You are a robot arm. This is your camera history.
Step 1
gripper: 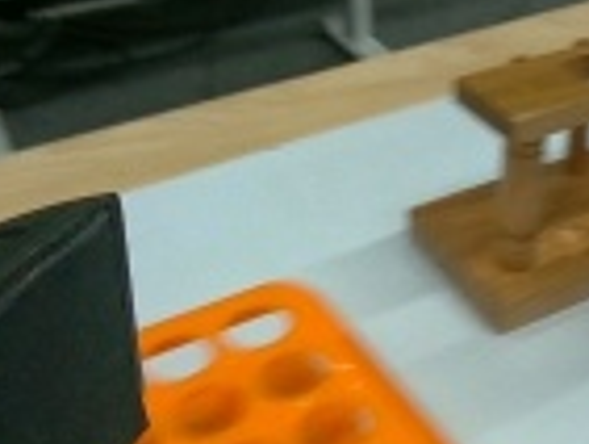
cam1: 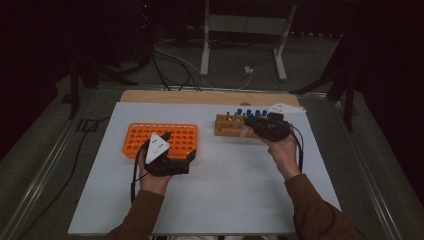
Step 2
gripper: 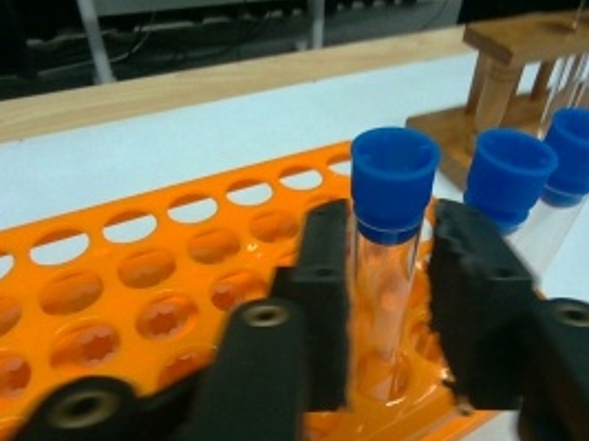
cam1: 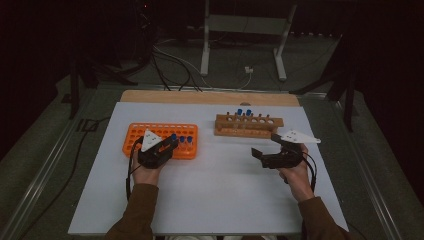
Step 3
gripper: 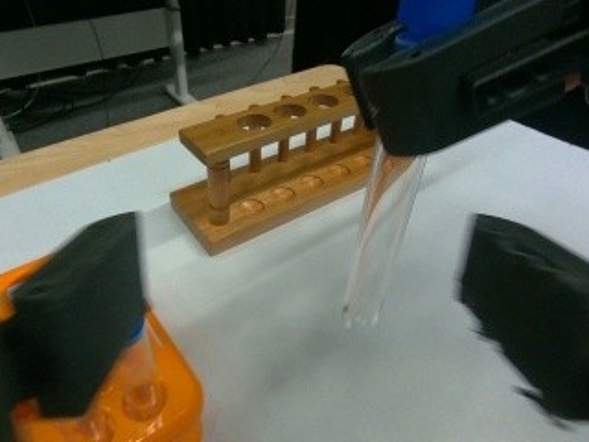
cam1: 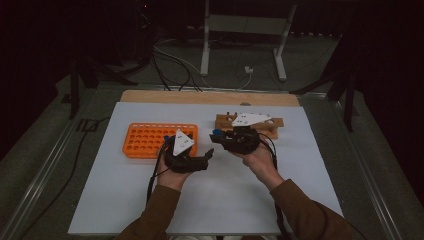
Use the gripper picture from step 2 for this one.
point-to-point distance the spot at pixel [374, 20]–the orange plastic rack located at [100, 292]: 237 cm
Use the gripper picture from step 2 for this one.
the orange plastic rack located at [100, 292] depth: 16 cm
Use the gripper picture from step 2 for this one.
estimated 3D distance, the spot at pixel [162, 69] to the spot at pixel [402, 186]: 186 cm
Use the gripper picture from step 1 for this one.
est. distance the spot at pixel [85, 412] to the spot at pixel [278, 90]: 45 cm
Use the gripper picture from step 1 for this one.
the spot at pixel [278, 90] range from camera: 53 cm
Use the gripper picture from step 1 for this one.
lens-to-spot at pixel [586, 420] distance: 28 cm
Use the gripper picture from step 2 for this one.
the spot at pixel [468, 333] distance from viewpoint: 7 cm
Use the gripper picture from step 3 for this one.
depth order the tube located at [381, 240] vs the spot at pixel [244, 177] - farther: the spot at pixel [244, 177]
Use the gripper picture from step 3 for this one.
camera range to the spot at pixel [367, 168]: 36 cm
